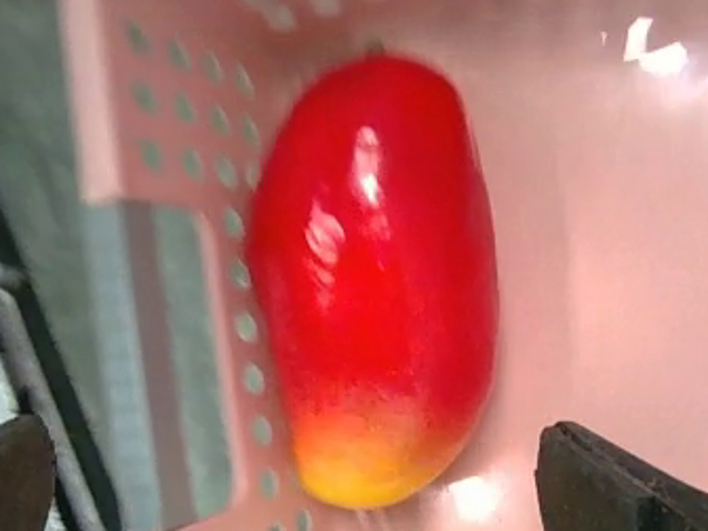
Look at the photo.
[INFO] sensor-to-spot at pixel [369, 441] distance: 211 mm
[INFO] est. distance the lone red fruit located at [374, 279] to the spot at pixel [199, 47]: 80 mm
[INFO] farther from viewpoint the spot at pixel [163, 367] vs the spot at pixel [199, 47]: the spot at pixel [199, 47]
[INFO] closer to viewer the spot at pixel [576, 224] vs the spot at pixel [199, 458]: the spot at pixel [199, 458]
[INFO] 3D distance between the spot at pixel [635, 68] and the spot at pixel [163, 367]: 147 mm
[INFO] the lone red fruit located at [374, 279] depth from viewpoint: 206 mm
